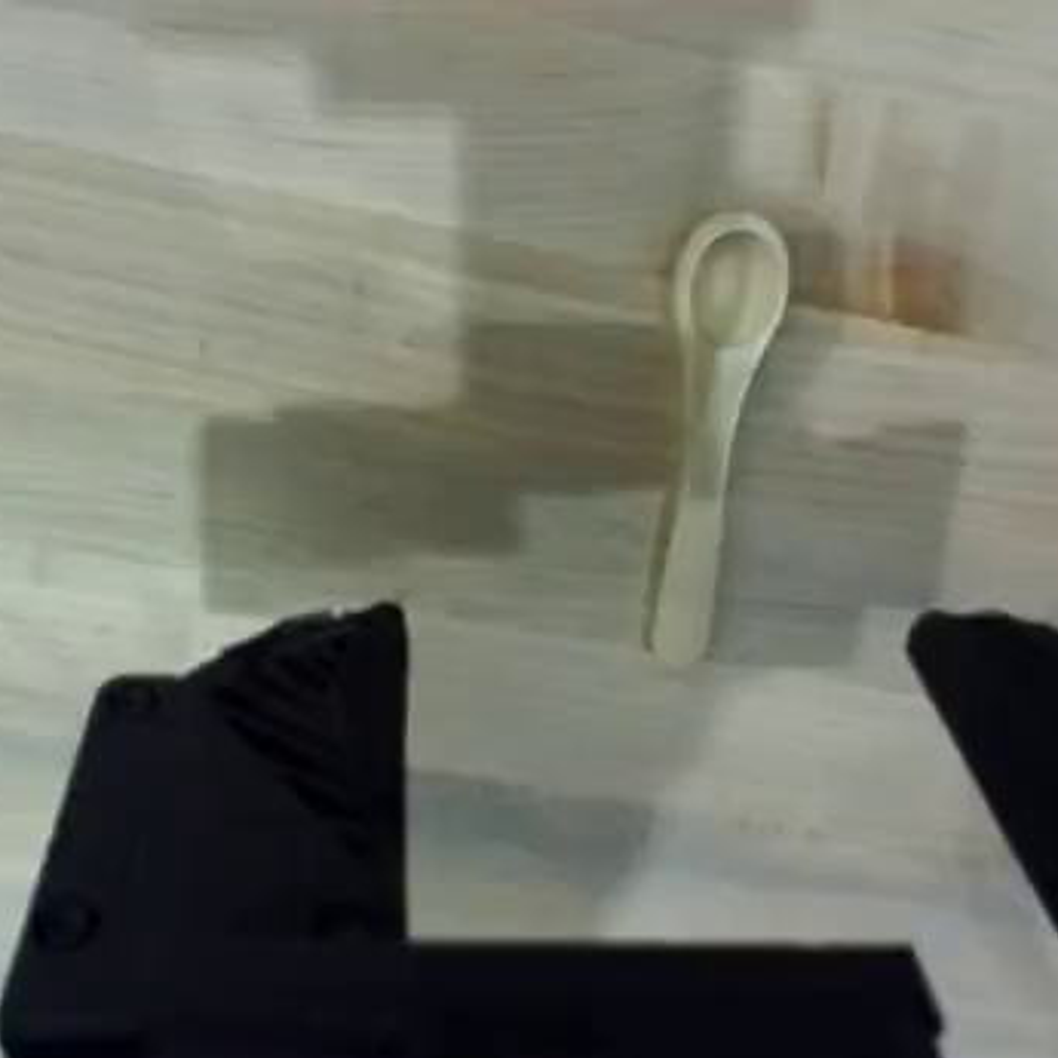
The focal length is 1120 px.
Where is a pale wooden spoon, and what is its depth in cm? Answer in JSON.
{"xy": [731, 277], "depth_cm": 25.3}
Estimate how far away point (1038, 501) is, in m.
0.277
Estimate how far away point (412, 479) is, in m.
0.267
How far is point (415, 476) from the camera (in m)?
0.267
